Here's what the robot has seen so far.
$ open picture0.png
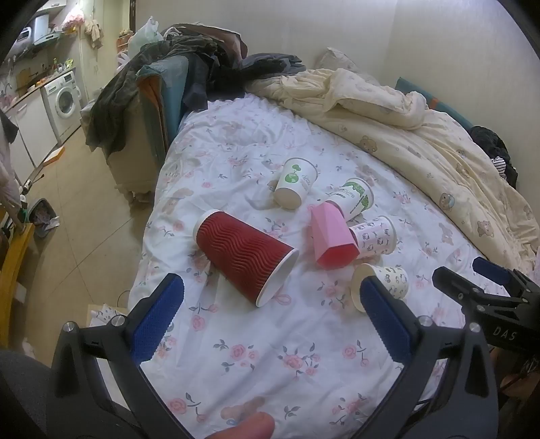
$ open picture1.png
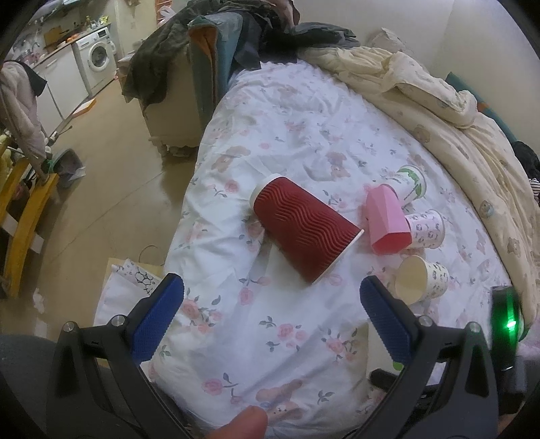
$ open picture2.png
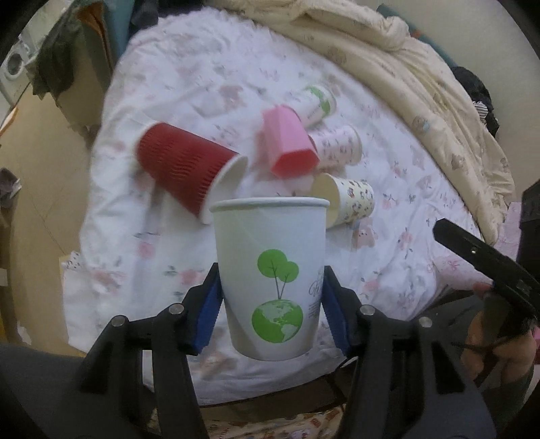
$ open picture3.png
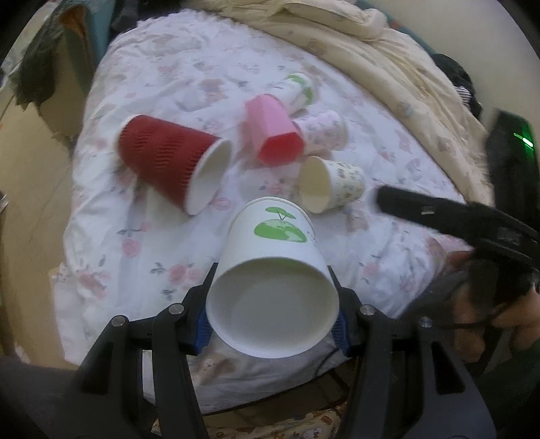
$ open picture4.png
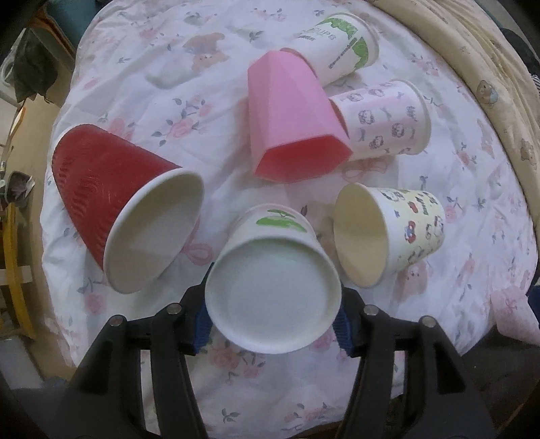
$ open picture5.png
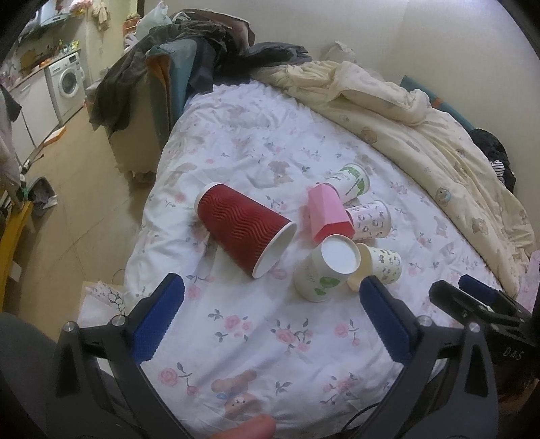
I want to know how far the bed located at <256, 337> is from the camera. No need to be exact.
Around 21 cm

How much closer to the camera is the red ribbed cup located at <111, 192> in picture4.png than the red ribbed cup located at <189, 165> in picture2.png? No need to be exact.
11 cm

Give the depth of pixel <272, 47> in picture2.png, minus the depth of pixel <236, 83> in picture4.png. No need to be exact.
24 cm

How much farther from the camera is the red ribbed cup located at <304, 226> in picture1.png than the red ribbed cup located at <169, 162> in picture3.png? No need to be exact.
5 cm

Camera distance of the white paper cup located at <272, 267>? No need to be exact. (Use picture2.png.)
Around 9 cm

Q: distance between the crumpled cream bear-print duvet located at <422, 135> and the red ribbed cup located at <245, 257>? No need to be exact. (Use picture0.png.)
Around 81 cm

